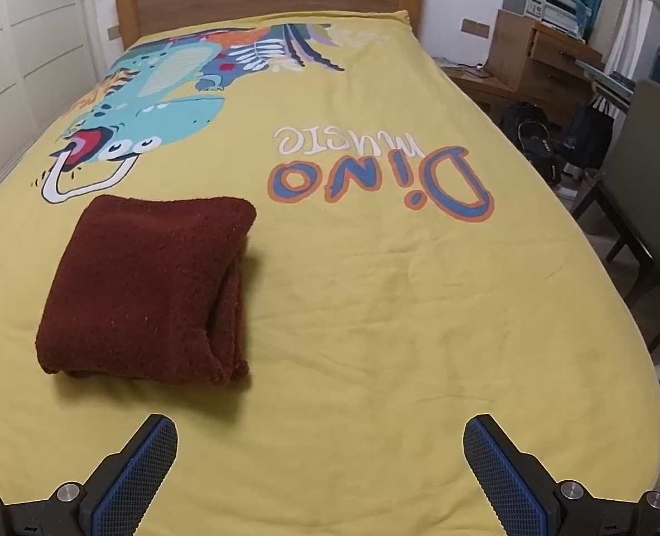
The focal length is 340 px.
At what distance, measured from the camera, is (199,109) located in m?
0.778

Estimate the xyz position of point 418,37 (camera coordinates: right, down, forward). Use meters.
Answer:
(0.490, -1.312, 1.578)

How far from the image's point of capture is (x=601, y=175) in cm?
90.7

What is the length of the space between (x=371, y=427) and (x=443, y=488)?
9.3 centimetres

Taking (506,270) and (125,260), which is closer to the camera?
(125,260)

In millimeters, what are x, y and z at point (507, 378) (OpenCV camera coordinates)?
(198, 115, 330)

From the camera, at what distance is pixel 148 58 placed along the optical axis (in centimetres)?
115.9

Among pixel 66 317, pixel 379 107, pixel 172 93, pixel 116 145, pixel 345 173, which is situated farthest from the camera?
pixel 172 93

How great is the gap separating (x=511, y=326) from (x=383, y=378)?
17.8 cm

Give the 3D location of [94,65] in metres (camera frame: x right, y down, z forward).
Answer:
(-1.396, -1.306, 1.465)

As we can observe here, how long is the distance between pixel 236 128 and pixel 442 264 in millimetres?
513

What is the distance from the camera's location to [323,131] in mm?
663

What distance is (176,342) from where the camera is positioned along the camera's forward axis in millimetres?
268

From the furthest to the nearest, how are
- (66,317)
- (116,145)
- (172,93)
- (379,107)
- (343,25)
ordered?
1. (343,25)
2. (172,93)
3. (379,107)
4. (116,145)
5. (66,317)

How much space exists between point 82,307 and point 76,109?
119.4cm

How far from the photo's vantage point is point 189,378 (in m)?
0.265

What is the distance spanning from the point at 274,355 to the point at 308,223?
198mm

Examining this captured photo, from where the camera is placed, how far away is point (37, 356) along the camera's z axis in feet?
0.906

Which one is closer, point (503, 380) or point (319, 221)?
point (503, 380)

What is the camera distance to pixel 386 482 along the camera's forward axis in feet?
0.861

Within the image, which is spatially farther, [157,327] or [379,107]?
[379,107]

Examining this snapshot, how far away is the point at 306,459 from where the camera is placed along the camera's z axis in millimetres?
274

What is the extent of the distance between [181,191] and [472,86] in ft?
5.142
